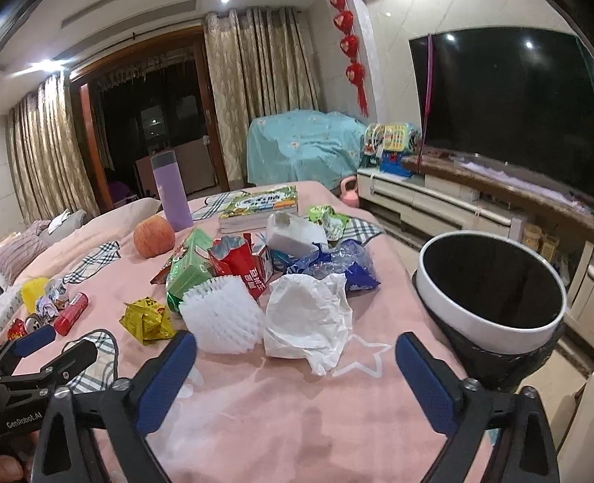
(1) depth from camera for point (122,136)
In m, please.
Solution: 2.80 m
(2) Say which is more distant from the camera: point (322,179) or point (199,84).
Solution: point (199,84)
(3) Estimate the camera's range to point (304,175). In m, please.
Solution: 1.66 m
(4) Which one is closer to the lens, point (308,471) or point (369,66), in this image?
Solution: point (308,471)
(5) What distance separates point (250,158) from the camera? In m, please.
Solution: 2.28 m
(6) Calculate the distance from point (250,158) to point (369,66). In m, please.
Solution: 1.38 m
